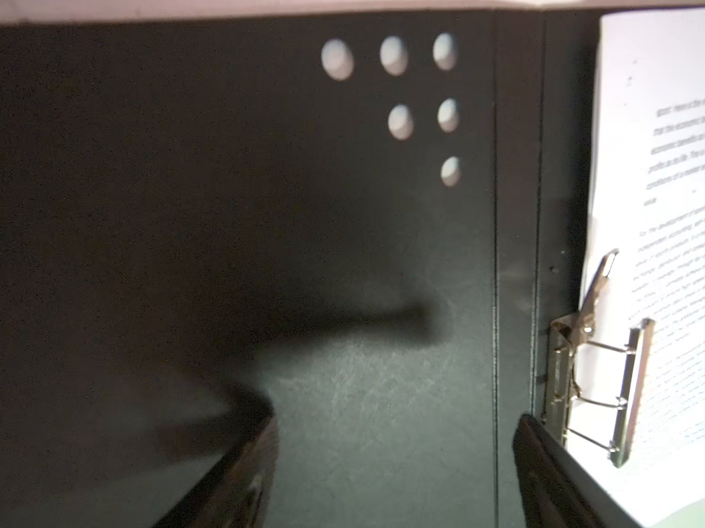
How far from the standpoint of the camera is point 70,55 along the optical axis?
65 millimetres

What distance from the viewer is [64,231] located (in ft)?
0.239

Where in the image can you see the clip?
(630, 387)

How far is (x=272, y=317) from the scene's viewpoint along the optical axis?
0.090m

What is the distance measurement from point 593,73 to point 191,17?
117mm

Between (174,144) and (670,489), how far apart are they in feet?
1.177

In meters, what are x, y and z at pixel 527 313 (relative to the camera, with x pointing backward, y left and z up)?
(-0.115, -0.070, -0.019)

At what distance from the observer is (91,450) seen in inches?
3.45

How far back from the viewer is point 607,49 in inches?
3.59

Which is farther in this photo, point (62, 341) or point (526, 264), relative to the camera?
point (526, 264)

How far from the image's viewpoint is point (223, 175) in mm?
77

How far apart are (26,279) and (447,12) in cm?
11.3

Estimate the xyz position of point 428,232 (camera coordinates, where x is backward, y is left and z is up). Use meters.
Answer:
(-0.095, -0.024, 0.009)

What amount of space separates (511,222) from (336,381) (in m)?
0.078

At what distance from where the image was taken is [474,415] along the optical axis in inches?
4.84

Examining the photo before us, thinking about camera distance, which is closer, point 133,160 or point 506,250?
point 133,160

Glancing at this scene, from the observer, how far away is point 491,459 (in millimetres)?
134

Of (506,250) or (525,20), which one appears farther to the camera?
(506,250)
